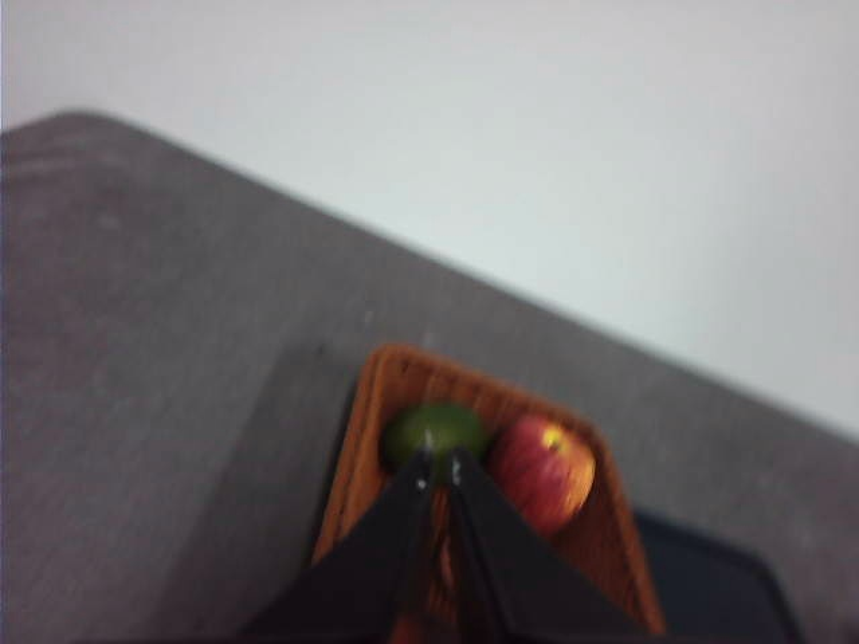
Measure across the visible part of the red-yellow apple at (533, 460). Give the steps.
True size ≈ 7.0 cm
Endpoints: (503, 430), (581, 507)
Size in pixels = √((581 - 503)² + (507 - 430)²) = 110 px
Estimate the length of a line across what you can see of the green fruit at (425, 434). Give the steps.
True size ≈ 7.2 cm
Endpoints: (380, 443), (483, 423)
Size in pixels = √((483 - 380)² + (443 - 423)²) = 105 px
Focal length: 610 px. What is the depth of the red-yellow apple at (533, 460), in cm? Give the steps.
Distance from the camera = focal length × true size / size in pixels = 610 × 7.0 / 110 = 38.8 cm
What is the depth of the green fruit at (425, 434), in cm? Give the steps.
Distance from the camera = focal length × true size / size in pixels = 610 × 7.2 / 105 = 41.8 cm
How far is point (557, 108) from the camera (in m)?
0.675
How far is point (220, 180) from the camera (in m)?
0.693
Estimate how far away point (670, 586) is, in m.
0.461
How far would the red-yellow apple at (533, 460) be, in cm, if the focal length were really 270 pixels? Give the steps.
Distance from the camera = focal length × true size / size in pixels = 270 × 7.0 / 110 = 17.2 cm
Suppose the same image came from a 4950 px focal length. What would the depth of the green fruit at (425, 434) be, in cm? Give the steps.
Distance from the camera = focal length × true size / size in pixels = 4950 × 7.2 / 105 = 339.4 cm
